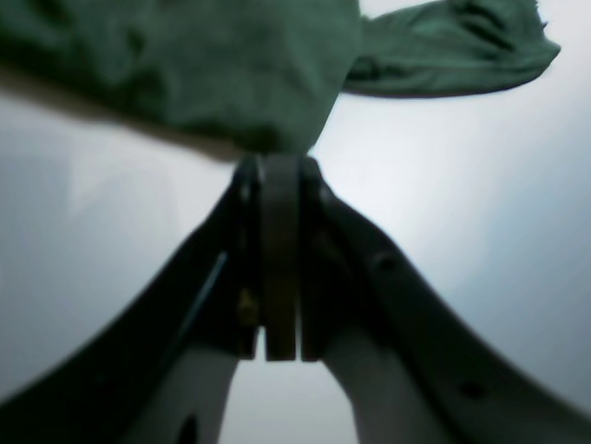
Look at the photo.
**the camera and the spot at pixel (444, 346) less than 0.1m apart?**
yes

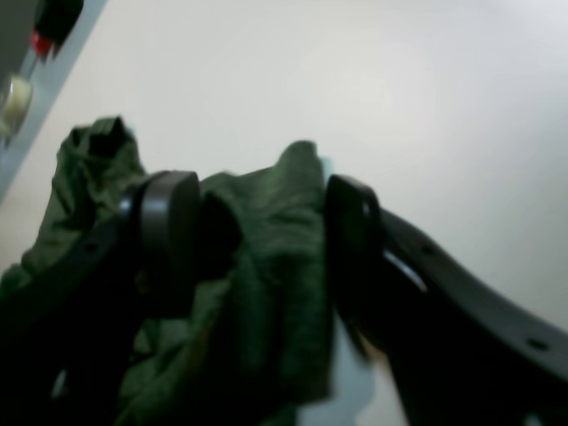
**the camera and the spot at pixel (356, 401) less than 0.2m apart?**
yes

